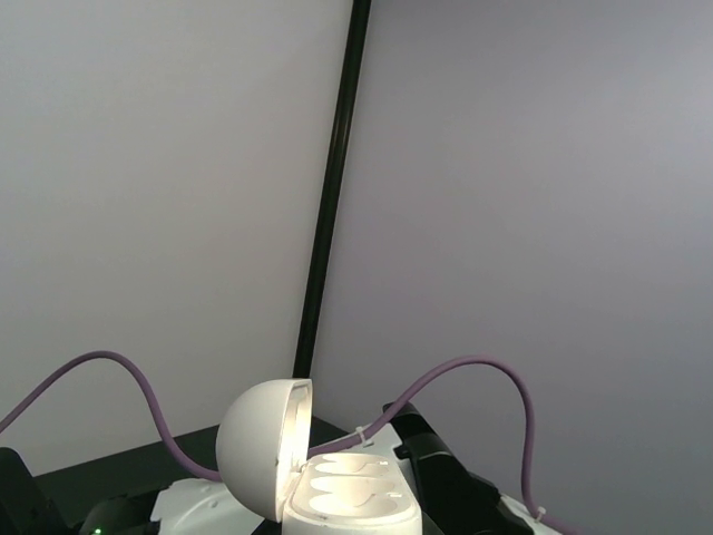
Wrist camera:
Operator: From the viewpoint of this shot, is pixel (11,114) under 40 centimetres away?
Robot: Nope
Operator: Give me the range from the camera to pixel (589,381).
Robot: Approx. 77.2 centimetres
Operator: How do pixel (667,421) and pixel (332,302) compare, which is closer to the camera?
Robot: Pixel (667,421)
